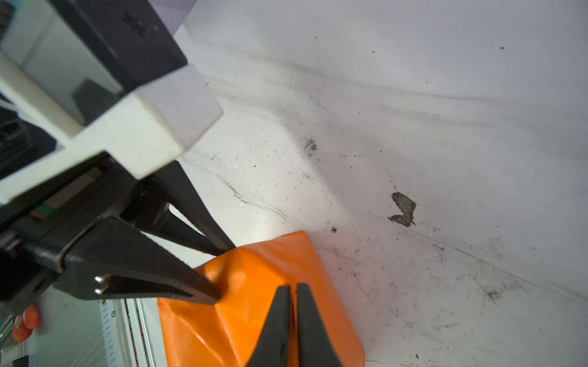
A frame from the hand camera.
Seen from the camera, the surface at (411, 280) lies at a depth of 19 cm.
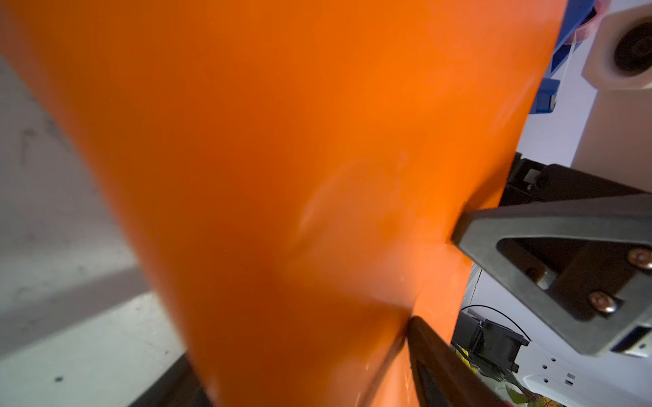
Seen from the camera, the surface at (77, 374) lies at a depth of 9 cm.
